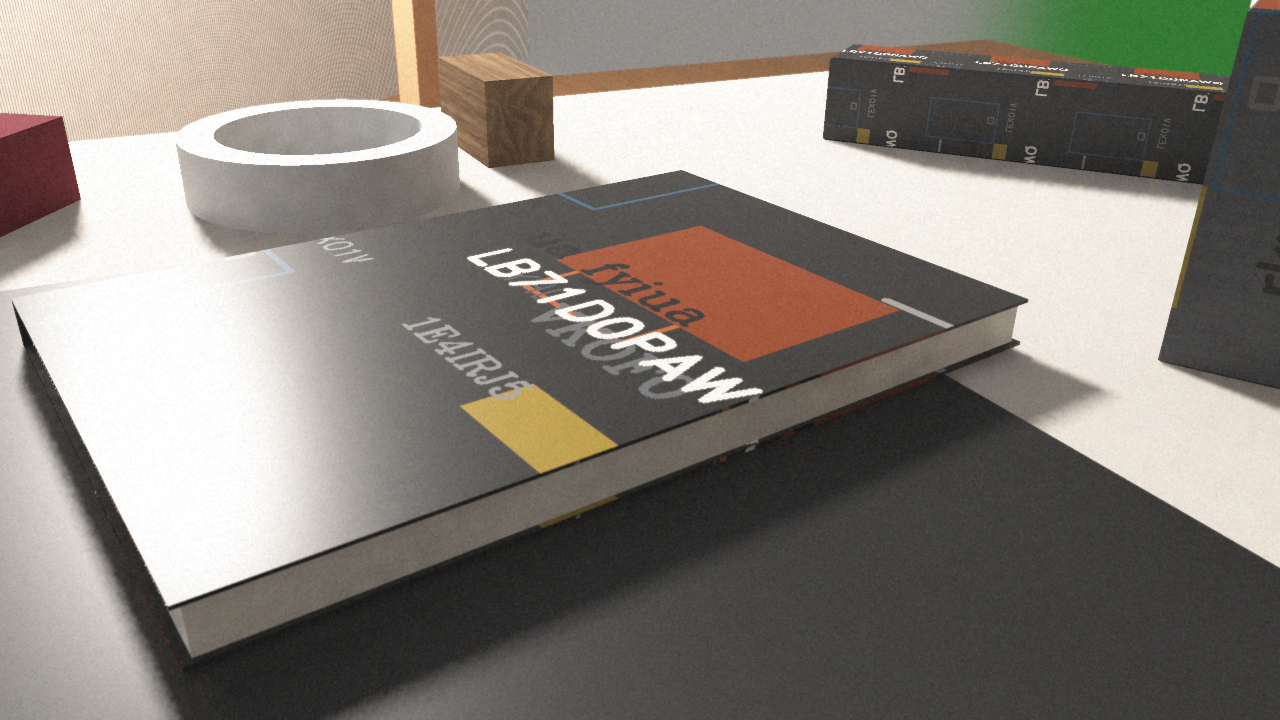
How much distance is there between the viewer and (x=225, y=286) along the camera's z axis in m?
0.280

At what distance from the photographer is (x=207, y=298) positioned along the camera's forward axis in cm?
27.2

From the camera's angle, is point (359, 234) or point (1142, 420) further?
point (359, 234)

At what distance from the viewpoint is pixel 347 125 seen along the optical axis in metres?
0.436

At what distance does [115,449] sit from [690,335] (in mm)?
127

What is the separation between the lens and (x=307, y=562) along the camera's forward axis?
0.580 ft

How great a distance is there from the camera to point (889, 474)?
22.6cm

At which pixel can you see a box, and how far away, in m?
(1026, 110), 0.452 m

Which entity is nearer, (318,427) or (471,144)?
(318,427)

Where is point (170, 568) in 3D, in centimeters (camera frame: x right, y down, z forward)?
(-7.6, 3.4, 17.1)

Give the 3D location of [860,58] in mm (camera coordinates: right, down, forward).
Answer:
(100, -136, 476)

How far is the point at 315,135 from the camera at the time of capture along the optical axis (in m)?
0.436

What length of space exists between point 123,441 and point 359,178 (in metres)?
0.174

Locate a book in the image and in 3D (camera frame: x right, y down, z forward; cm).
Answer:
(465, 384), at (-3.8, 0.5, 23.1)

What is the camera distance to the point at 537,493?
0.202 metres

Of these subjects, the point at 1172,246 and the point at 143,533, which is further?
the point at 1172,246

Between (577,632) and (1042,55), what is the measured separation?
5.927 m

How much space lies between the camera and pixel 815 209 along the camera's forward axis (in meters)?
0.397

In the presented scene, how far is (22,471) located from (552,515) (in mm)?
114
